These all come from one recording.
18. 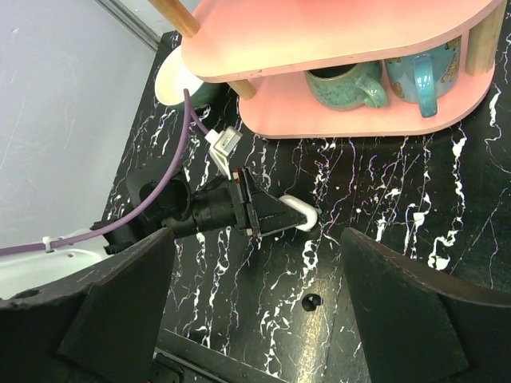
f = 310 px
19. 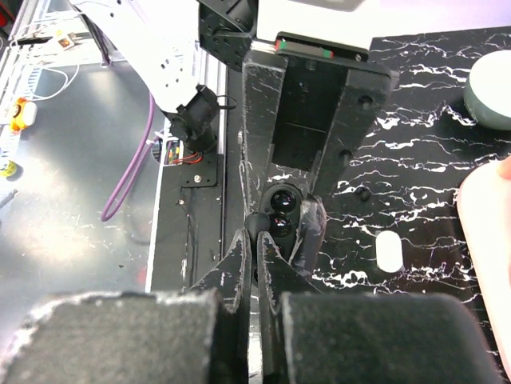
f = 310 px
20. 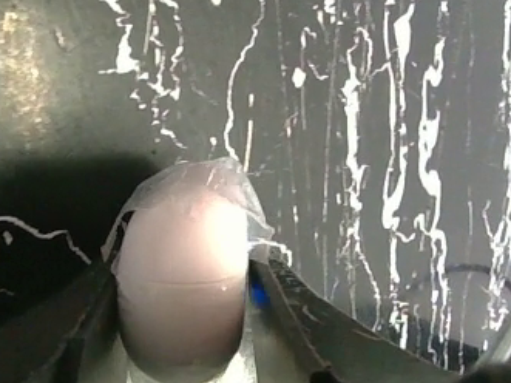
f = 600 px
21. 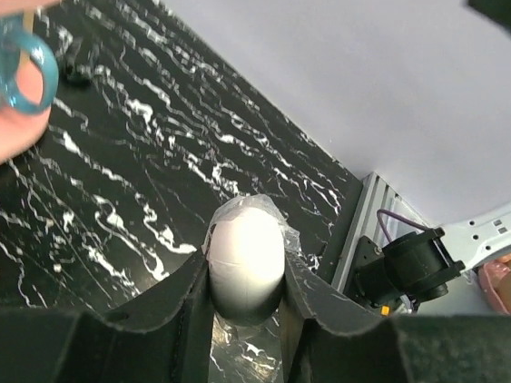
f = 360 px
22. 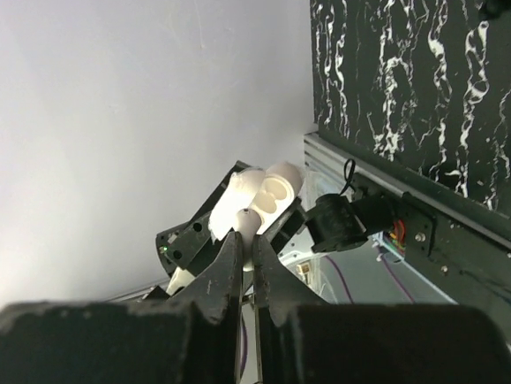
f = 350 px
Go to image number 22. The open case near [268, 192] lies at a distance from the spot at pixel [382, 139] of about 16.7 in.
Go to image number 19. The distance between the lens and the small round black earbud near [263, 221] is 5.8 in.
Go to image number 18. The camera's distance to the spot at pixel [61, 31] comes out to 26.9 in.
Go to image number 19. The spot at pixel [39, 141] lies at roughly 26.9 in from the camera.
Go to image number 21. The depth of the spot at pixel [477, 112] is 25.6 in.
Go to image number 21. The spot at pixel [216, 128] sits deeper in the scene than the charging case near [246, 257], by 18.5 in.
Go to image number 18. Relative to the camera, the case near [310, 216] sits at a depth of 18.7 in.
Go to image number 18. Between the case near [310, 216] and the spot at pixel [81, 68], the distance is 25.3 in.
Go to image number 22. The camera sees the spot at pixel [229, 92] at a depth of 28.7 in.
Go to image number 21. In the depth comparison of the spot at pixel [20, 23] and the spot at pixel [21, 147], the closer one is the spot at pixel [20, 23].
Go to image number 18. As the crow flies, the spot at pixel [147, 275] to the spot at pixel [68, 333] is 1.8 in.
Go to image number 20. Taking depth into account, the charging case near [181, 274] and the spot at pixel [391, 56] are 6.7 in apart.
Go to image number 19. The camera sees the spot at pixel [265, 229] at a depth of 5.8 in.
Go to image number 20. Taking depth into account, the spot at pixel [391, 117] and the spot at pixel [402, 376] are 8.0 in apart.
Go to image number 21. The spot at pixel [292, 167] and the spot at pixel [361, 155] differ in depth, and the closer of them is the spot at pixel [292, 167].
